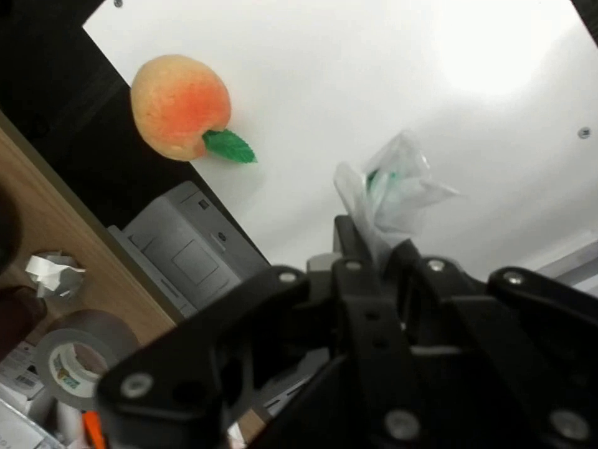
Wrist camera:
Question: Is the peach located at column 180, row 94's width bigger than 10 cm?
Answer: Nope

